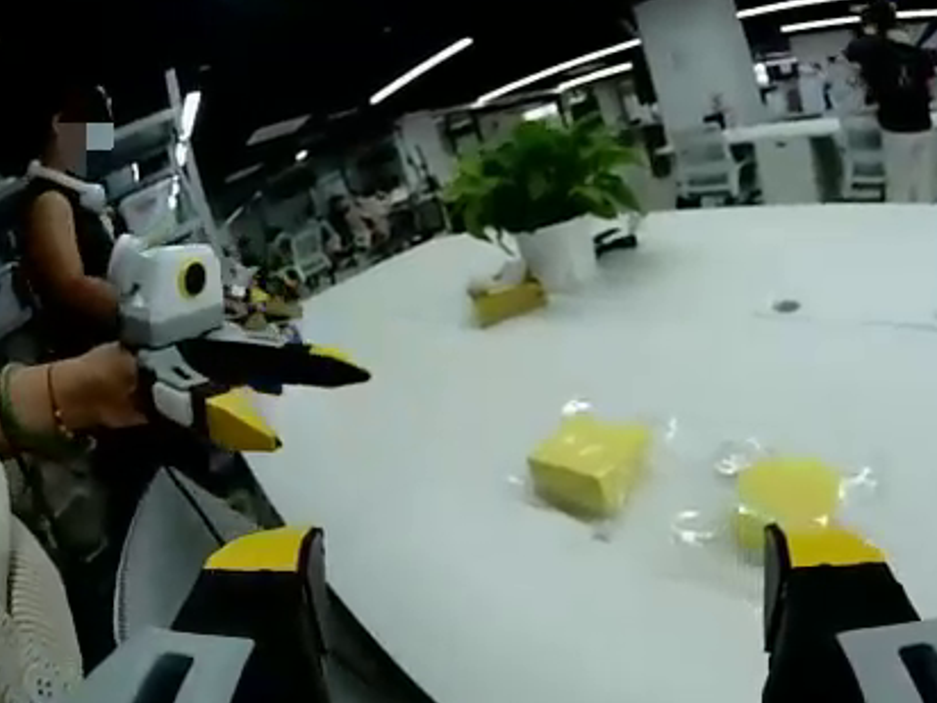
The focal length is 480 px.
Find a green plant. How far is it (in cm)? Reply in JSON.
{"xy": [546, 176], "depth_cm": 81.5}
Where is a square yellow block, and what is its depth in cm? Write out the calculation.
Pixel: (587, 465)
Endpoints: (531, 454), (638, 476)
Span in the image = √((638 - 531)² + (476 - 454)²) = 109 px
Actual span ≈ 9.1 cm
Distance from the camera = focal length · actual span / span in the image = 480 · 9.1 / 109 = 40.1 cm
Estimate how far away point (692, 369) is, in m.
0.530
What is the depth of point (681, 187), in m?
3.514
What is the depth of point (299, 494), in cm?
49.6
